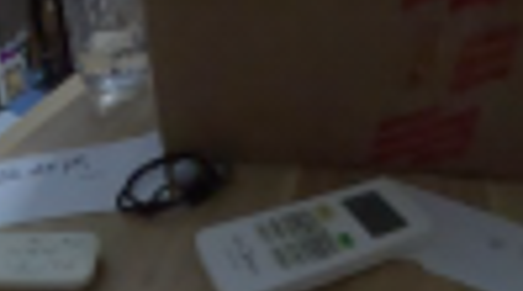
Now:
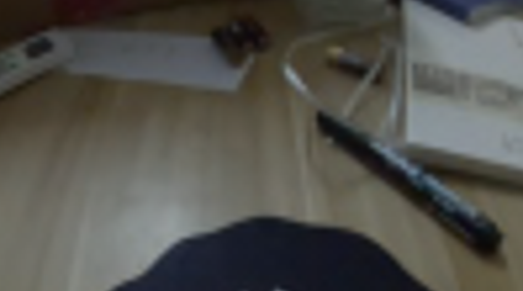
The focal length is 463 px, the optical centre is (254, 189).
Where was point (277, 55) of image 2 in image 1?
out of view
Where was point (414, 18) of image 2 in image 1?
out of view
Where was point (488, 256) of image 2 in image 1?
out of view
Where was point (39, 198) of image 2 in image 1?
out of view
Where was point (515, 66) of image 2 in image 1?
out of view
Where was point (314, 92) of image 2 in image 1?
out of view
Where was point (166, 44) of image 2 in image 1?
out of view
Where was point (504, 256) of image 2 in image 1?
out of view
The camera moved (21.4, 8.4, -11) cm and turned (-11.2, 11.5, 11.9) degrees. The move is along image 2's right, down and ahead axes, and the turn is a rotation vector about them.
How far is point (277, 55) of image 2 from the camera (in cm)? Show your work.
In image 1: out of view, so can't triangulate
Depth by eye ≈ 38.0 cm
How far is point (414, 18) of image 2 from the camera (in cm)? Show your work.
In image 1: out of view, so can't triangulate
Depth by eye ≈ 39.7 cm
